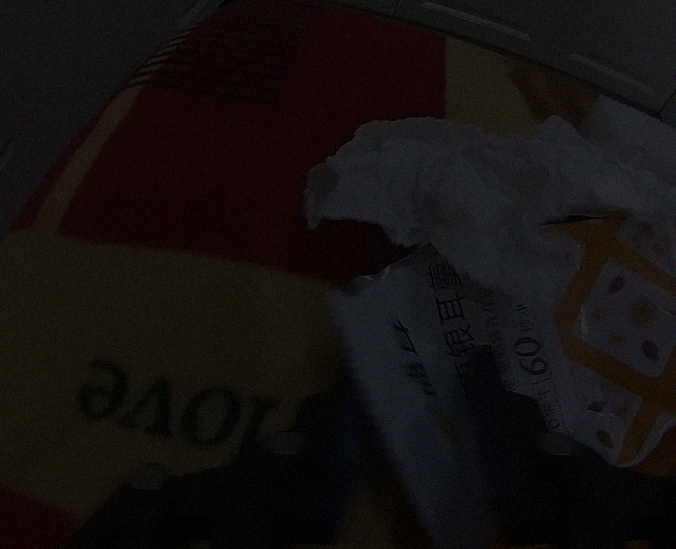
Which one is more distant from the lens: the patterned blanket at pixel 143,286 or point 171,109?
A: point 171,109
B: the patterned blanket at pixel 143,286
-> A
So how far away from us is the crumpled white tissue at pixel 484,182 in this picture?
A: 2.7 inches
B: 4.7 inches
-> B
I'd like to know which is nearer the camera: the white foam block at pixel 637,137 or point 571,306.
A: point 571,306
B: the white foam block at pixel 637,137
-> A
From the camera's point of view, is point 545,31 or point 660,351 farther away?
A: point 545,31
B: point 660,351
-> A
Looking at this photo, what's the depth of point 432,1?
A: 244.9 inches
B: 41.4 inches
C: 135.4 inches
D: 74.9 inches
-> B
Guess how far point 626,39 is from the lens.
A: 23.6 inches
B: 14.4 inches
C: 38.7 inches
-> C
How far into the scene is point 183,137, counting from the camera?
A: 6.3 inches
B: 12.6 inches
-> A
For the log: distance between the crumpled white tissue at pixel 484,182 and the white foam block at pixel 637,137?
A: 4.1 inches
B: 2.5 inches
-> A
